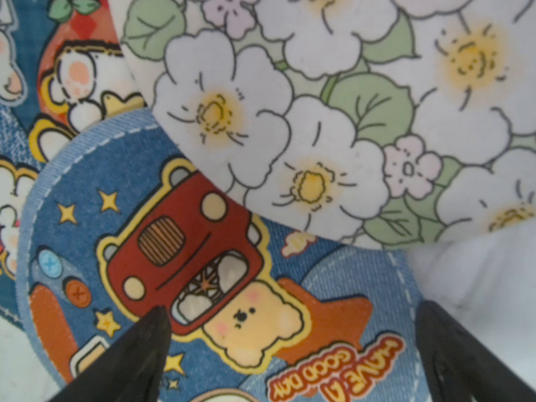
- Which side would I find the floral coaster at pixel 399,92 on relative to my fingers, left or right?
- Right.
- Check the distance from my fingertips to the blue cartoon coaster at pixel 291,309.
- 1.3 cm.
- Distance from the jaw tips to the floral coaster at pixel 399,92 along the approach axis?
- 2.1 cm.
- wrist cam says up or down from the gripper's centerline for the floral coaster at pixel 399,92?
- Up.
